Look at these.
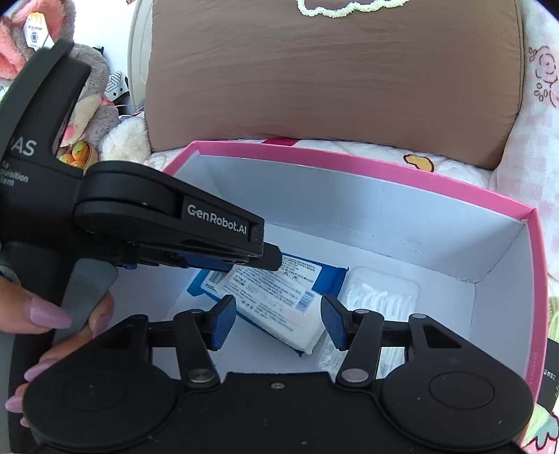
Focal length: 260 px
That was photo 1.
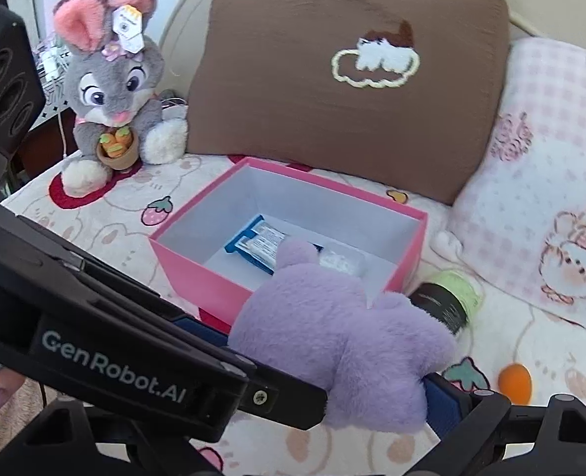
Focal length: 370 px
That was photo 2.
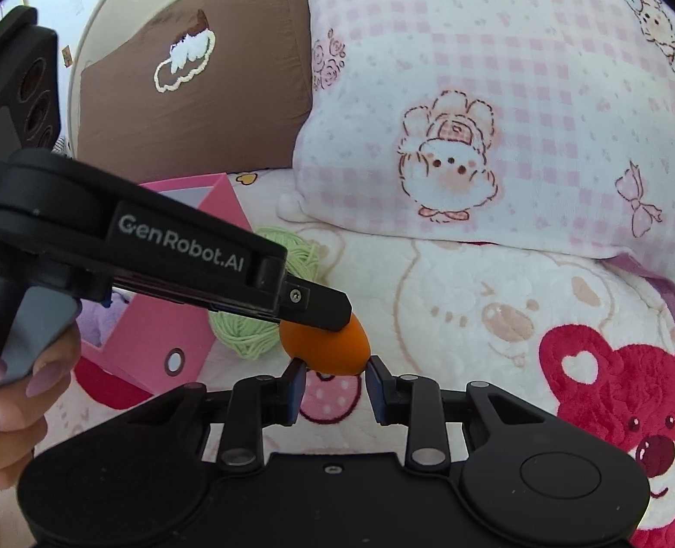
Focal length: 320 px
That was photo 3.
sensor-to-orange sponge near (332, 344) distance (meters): 0.12
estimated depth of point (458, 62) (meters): 0.24
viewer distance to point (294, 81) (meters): 0.35
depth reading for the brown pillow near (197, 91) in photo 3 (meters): 0.37
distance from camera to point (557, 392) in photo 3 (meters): 0.18
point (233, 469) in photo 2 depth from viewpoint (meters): 0.30
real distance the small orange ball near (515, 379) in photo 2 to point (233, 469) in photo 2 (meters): 0.30
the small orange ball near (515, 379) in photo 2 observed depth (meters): 0.31
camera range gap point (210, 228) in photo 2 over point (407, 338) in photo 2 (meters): 0.39
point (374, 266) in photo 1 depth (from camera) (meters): 0.21
